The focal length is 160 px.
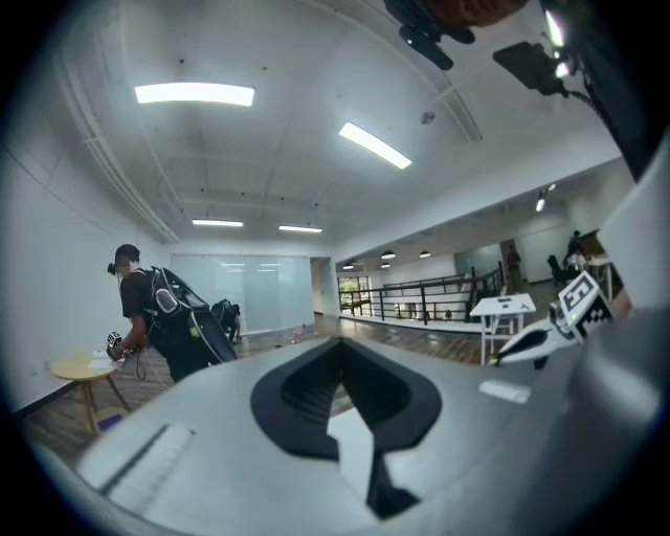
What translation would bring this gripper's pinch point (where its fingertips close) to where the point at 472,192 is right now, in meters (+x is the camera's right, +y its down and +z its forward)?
(2.297, -1.280, 1.930)

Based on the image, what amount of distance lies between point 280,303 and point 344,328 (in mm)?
1911

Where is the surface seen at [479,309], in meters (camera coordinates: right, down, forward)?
(1.345, 0.416, 1.150)

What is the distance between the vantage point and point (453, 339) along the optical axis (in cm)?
209.8

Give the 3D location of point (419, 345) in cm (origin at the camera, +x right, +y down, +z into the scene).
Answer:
(132.4, 128.8, 218.4)

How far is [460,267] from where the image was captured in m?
3.860

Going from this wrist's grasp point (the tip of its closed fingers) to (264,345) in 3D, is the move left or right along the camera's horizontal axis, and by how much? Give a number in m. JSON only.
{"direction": "left", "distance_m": 1.434}

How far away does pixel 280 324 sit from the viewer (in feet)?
13.520

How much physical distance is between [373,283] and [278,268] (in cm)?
304.5

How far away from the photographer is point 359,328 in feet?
12.184

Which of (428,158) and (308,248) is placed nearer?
(428,158)

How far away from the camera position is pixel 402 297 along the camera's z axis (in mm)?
3890

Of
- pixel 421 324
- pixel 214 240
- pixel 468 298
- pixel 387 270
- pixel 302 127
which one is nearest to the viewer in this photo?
pixel 302 127

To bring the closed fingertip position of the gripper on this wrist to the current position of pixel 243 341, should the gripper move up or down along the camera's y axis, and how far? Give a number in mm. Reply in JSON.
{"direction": "down", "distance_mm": 1655}

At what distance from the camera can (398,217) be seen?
3374mm

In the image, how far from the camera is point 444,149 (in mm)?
2290

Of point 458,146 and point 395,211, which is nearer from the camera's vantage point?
point 458,146

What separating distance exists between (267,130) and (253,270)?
10.898ft

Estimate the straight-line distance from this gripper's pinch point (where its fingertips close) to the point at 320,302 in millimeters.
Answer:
5752

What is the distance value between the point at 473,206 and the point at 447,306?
2025 millimetres

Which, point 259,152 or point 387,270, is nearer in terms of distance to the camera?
point 259,152

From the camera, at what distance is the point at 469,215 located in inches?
85.92

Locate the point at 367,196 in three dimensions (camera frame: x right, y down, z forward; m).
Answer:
(0.887, -1.884, 4.103)

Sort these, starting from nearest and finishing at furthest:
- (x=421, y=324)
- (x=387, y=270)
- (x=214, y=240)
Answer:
(x=421, y=324), (x=214, y=240), (x=387, y=270)

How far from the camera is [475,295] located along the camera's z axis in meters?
2.388

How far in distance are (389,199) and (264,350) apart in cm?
420.1

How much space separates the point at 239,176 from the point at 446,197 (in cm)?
403.4
